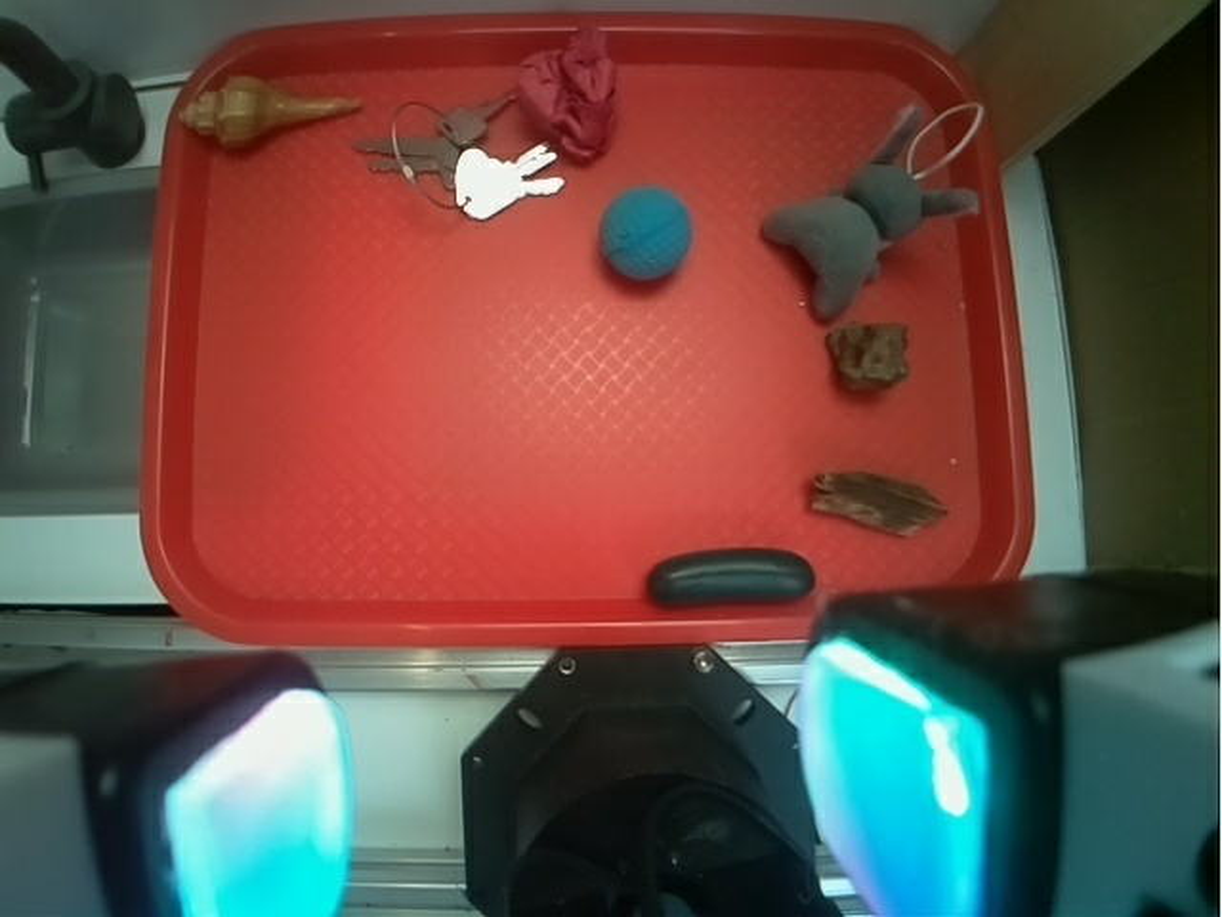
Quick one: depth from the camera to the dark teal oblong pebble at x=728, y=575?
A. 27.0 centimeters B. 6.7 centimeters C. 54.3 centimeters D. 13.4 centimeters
A
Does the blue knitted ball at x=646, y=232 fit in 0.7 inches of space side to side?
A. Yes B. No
B
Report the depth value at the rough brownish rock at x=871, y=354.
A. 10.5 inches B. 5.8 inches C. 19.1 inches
A
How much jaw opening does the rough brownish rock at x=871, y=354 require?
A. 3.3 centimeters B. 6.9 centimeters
A
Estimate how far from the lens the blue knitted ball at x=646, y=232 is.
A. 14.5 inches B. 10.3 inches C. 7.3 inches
B
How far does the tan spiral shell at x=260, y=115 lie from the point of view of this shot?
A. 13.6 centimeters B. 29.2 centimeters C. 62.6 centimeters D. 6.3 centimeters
B
